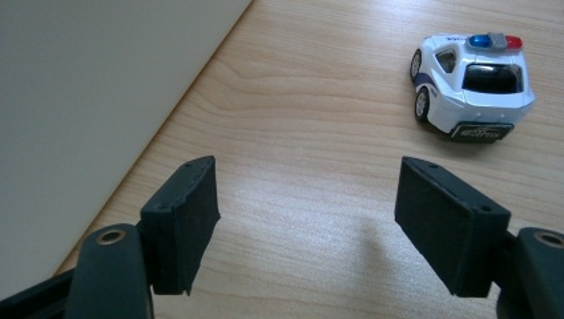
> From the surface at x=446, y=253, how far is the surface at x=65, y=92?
About 12.7 cm.
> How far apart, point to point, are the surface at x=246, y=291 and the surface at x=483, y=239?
About 8.3 cm.
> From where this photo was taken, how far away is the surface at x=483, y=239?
About 6.4 cm.
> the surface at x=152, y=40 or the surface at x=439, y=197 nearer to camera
The surface at x=439, y=197.
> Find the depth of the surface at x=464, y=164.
About 13.4 cm.
